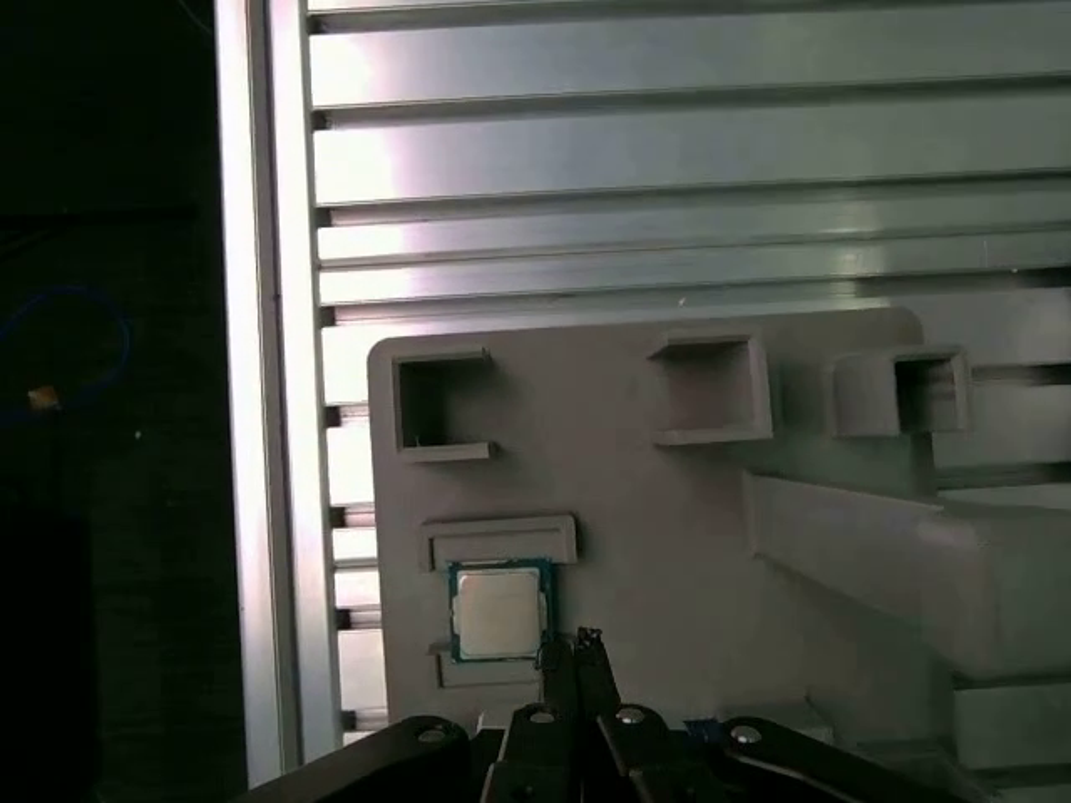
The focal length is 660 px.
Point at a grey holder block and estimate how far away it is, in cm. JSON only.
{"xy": [891, 392], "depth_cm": 21.8}
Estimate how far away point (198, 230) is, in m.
1.108
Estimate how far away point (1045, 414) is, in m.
0.266
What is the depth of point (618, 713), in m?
0.114
